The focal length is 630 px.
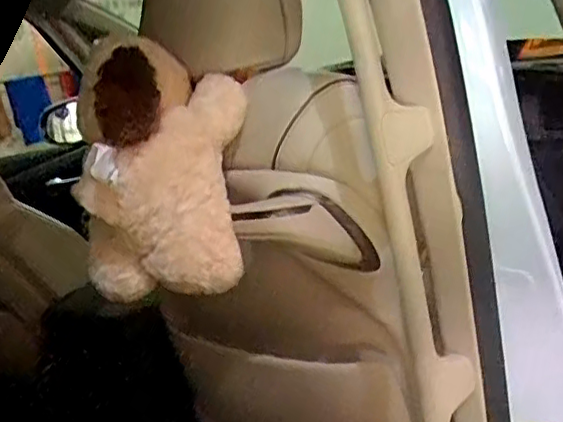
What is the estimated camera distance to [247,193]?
760 mm

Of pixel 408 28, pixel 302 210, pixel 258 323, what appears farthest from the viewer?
pixel 258 323

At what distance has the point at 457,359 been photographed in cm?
70.0

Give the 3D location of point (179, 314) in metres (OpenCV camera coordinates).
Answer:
(-0.158, 0.161, 0.985)

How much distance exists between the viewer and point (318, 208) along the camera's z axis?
0.72 metres

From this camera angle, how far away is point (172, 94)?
70.6cm

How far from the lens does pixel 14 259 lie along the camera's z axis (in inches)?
49.95

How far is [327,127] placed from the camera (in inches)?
27.94

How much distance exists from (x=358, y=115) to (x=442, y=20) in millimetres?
133

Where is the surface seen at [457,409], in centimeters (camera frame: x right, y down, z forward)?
(20.6, 23.2, 72.3)

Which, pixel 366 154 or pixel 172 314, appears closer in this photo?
pixel 366 154

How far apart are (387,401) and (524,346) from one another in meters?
0.22

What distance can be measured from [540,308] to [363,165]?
0.27 meters

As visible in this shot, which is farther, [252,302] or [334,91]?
[252,302]

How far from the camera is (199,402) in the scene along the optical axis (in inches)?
45.75

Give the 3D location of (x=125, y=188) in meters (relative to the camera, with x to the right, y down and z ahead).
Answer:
(-0.167, -0.024, 0.686)

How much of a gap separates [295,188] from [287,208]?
0.03 meters

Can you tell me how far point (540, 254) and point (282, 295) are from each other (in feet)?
1.10

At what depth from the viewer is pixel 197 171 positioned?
69.3 cm

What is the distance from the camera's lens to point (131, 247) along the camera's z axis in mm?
711

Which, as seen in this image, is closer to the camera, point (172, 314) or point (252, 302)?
point (252, 302)

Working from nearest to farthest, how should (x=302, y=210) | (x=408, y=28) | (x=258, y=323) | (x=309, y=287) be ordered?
(x=408, y=28)
(x=302, y=210)
(x=309, y=287)
(x=258, y=323)

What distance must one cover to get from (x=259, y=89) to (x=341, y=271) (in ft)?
0.80
